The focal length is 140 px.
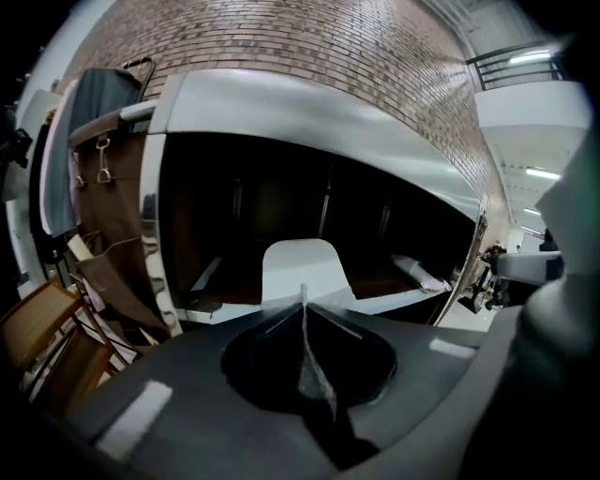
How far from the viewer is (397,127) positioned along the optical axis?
0.138m

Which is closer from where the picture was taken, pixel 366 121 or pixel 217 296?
pixel 366 121

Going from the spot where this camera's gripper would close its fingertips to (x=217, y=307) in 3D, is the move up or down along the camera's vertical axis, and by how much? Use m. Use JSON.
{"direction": "down", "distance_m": 0.055}

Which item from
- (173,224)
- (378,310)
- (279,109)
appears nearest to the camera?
(279,109)

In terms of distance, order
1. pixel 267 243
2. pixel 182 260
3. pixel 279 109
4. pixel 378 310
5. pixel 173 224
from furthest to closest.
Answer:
1. pixel 267 243
2. pixel 378 310
3. pixel 182 260
4. pixel 173 224
5. pixel 279 109

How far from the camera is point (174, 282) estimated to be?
0.512 ft

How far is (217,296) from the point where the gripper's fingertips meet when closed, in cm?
19.0

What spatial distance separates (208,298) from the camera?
203 mm

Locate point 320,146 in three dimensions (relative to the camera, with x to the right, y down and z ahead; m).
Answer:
(0.020, -0.094, 0.131)

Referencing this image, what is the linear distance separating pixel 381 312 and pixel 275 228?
471mm

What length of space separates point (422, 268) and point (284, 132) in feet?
1.663

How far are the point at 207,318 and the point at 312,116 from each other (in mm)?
293

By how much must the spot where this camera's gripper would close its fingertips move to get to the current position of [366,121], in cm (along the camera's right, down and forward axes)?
(6.8, -19.0, 1.9)

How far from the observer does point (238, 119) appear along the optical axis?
10.7 cm

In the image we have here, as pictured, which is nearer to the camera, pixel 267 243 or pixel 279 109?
pixel 279 109

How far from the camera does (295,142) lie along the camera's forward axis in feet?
0.411

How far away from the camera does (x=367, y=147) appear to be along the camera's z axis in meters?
0.139

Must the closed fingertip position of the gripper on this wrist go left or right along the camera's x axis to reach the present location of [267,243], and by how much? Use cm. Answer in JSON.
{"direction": "left", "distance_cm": 14.7}

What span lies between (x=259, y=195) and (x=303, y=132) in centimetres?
44.7

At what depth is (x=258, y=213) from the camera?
1.807ft

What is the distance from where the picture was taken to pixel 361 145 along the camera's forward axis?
13.8 centimetres

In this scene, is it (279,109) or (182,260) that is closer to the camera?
(279,109)

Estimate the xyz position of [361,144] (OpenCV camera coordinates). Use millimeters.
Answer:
(69, -106, 137)

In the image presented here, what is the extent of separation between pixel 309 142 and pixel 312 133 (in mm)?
11

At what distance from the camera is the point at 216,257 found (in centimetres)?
36.6

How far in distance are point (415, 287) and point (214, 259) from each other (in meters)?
0.558

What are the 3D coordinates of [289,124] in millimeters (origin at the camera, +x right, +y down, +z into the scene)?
(-11, -113, 118)
